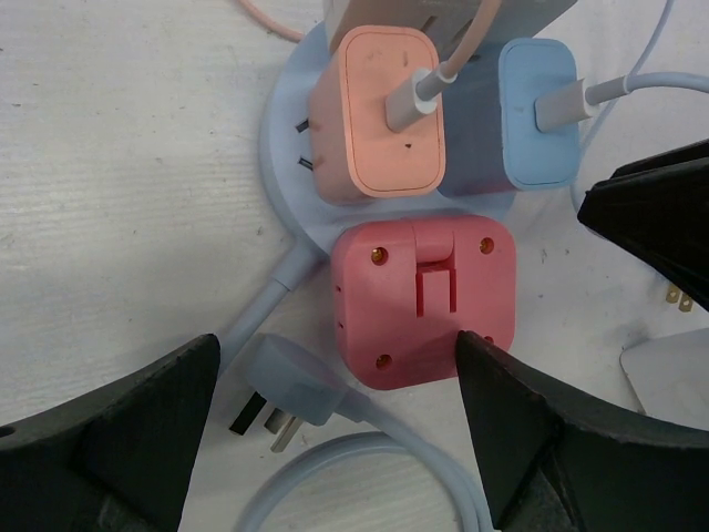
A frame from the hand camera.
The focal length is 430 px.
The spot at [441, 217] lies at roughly 147 millimetres from the camera.
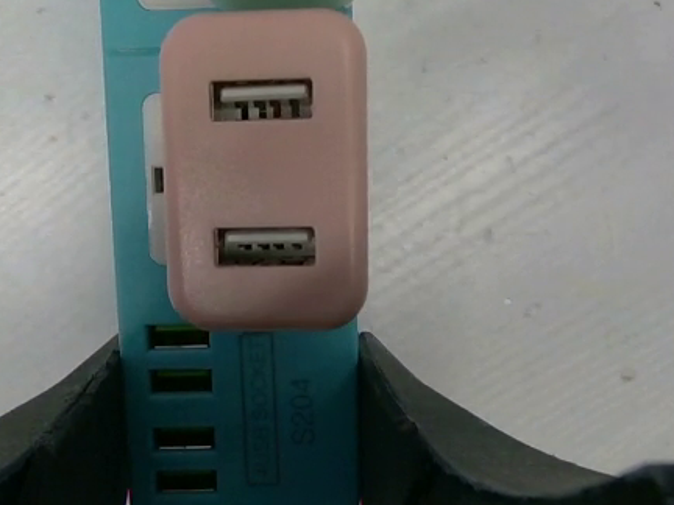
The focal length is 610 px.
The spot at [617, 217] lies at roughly 171 millimetres from the camera.
